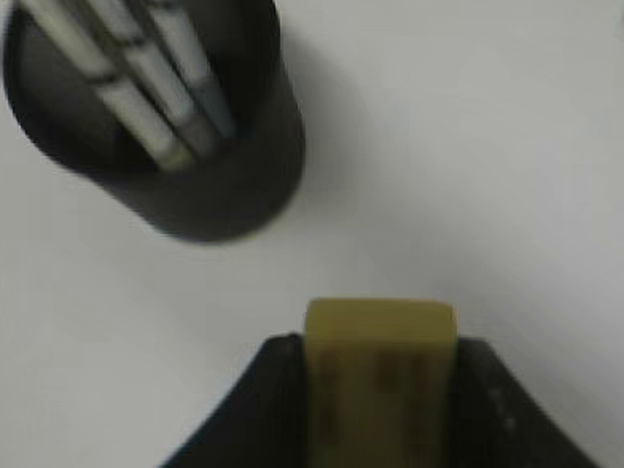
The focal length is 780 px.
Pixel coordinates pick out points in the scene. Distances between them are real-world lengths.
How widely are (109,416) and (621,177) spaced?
227mm

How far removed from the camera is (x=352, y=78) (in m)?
0.337

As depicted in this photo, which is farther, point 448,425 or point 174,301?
point 174,301

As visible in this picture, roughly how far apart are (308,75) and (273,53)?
102 mm

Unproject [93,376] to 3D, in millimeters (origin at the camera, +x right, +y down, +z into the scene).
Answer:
(-86, 56, 320)

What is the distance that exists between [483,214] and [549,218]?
0.027 metres

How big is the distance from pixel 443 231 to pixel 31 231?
0.171m

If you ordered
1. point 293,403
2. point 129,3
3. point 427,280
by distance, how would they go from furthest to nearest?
1. point 427,280
2. point 129,3
3. point 293,403

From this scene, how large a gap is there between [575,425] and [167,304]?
0.545 feet

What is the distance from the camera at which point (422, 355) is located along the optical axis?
0.356 ft

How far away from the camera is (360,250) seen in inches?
12.64

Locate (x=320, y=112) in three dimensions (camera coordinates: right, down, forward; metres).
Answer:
(0.004, -0.052, 0.335)

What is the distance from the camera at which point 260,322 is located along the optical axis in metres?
0.318

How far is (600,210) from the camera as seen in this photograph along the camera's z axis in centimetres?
31.6

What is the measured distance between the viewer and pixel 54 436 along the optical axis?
0.316 m

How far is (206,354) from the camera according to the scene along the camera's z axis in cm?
31.8

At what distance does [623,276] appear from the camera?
0.310 metres

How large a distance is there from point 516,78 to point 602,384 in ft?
0.428

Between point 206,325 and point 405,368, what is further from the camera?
point 206,325

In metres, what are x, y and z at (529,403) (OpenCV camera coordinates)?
(0.027, 0.021, 0.097)

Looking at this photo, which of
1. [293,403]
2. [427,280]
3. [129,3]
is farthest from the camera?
[427,280]

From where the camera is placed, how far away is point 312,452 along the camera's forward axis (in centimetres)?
11.6

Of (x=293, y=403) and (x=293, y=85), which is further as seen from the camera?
(x=293, y=85)
